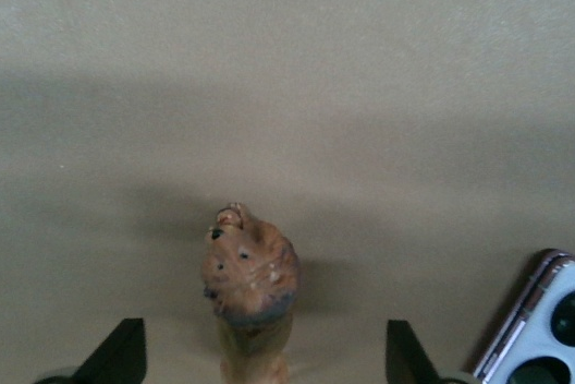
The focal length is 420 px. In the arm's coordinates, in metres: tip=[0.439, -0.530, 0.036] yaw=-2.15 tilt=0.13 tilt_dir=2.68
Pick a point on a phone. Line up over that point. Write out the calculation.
Phone: at (564, 338)
Going straight down, the gripper lands at: (266, 346)
Gap right in the picture ≈ 0.139 m
Gap up in the picture ≈ -0.018 m
Picture right, in the arm's axes = (cos(yaw), sin(yaw)) = (cos(-2.15), sin(-2.15)) = (-0.547, -0.837)
Picture up, in the arm's axes = (-sin(yaw), cos(yaw)) = (0.837, -0.547)
Move = gap right * picture right + gap up * picture up = 0.139 * (-0.547, -0.837) + (-0.018) * (0.837, -0.547) = (-0.091, -0.106) m
Goal = tip + move = (0.439, -0.530) + (-0.091, -0.106) = (0.348, -0.636) m
Distance to move = sqrt((-0.091)^2 + (-0.106)^2) = 0.140 m
Lined up to begin with (within 0.02 m)? 0.140 >= 0.02, so no
